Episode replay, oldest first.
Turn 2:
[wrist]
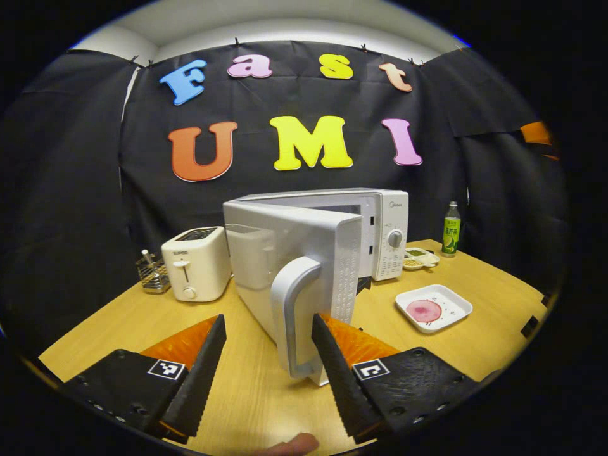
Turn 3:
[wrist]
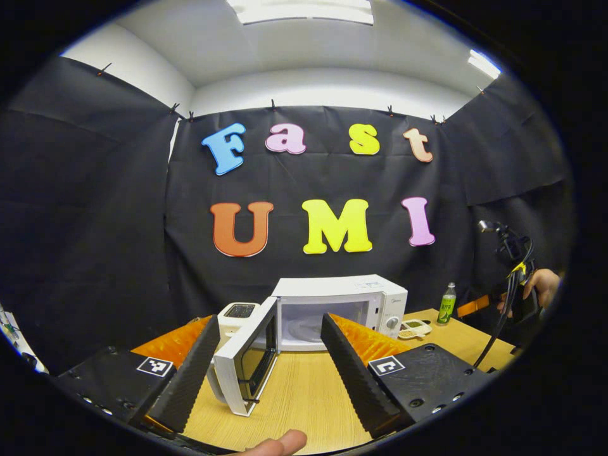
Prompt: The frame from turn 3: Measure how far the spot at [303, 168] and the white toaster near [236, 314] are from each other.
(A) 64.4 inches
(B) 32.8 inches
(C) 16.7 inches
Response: B

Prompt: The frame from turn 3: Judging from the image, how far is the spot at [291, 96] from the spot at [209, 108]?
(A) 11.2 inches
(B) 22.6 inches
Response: B

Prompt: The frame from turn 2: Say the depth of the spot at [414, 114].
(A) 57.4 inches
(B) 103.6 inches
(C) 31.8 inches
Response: C

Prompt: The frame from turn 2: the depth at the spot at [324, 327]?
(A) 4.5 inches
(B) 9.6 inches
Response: A

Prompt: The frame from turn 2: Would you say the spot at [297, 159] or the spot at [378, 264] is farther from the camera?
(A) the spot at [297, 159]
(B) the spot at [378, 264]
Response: A

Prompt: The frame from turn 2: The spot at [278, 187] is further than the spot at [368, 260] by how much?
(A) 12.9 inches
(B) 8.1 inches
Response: A

